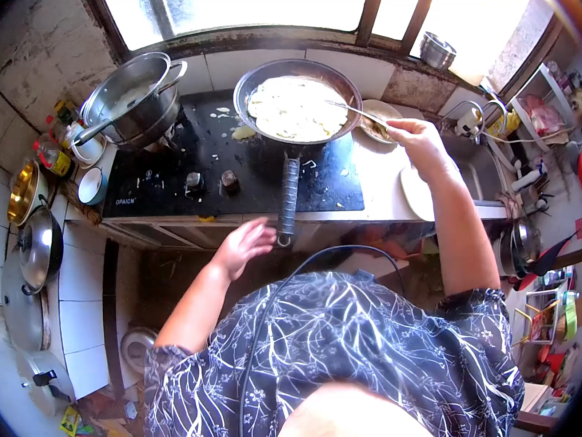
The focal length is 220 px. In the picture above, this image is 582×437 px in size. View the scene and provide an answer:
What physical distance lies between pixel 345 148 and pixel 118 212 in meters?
0.673

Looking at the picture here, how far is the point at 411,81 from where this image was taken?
2.157 ft

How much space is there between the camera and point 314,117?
49.0 cm

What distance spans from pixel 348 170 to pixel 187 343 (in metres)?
0.536

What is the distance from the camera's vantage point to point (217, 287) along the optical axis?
0.366 m

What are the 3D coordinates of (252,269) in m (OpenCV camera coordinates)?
(-0.189, 0.248, 1.062)

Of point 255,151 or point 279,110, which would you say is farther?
point 255,151

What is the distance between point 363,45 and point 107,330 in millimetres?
1756

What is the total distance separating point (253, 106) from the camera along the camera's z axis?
49.0 centimetres

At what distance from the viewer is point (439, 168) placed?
0.797 feet

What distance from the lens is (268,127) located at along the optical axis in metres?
0.476

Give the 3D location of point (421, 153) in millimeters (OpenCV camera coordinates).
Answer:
(180, -88, 262)

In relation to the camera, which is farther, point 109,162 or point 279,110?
point 109,162

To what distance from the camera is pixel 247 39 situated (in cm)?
53.1

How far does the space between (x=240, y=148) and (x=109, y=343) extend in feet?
4.167

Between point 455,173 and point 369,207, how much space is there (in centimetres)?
40.7

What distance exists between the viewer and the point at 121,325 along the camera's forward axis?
0.876 metres

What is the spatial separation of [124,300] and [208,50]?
1284 mm

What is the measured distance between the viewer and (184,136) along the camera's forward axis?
0.559 meters

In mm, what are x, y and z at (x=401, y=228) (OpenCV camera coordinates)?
(446, 42, 826)
